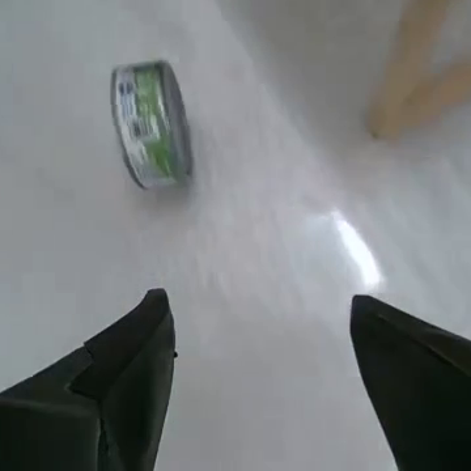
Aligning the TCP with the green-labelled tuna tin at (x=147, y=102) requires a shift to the left.
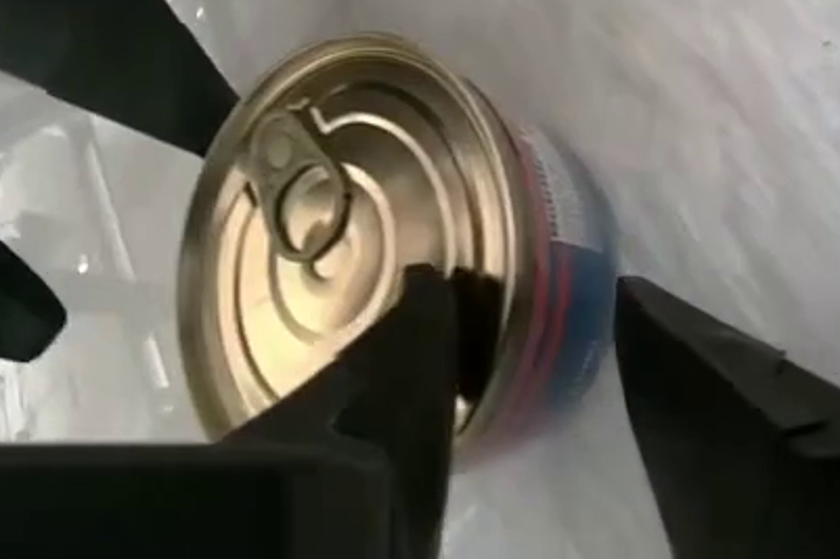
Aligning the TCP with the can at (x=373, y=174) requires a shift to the left.
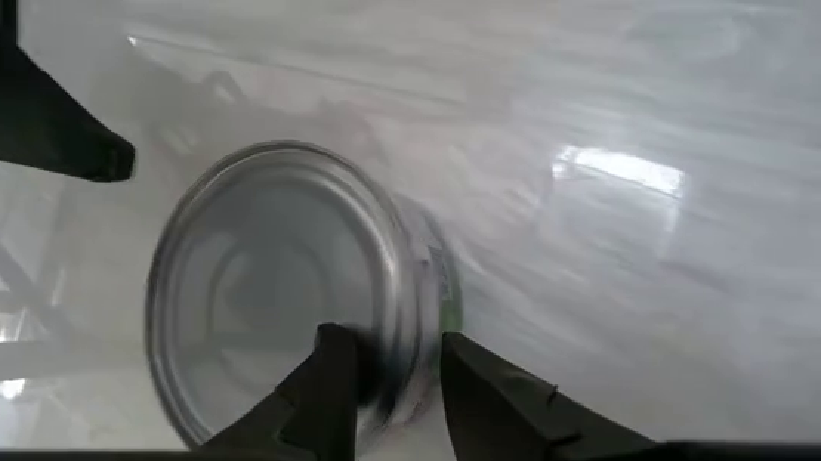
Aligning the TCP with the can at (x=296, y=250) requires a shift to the left.
